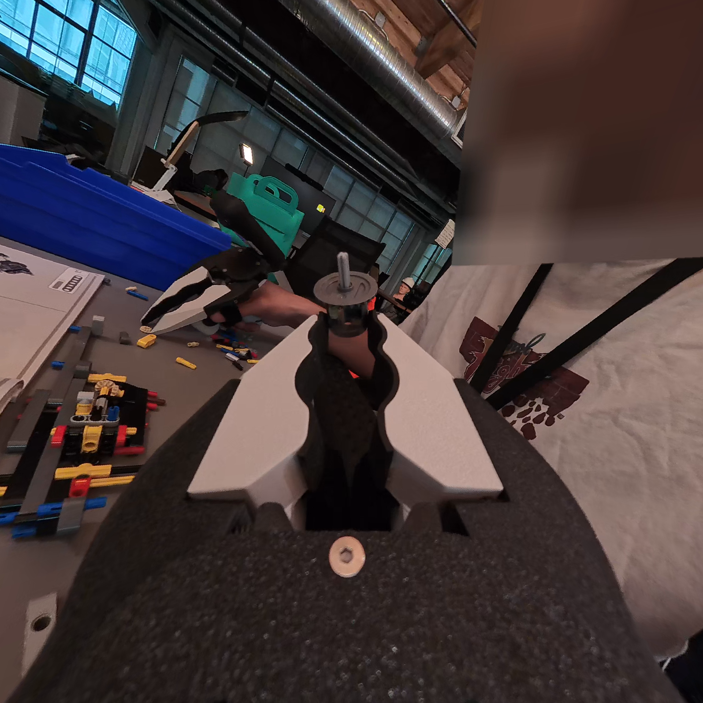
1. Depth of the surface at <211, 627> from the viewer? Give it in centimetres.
Roughly 4 centimetres.
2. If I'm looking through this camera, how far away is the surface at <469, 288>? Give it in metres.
Around 0.35 metres.
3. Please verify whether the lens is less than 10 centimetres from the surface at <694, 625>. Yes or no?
No.
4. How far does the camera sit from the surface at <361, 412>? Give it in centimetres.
The camera is 39 centimetres from the surface at <361, 412>.
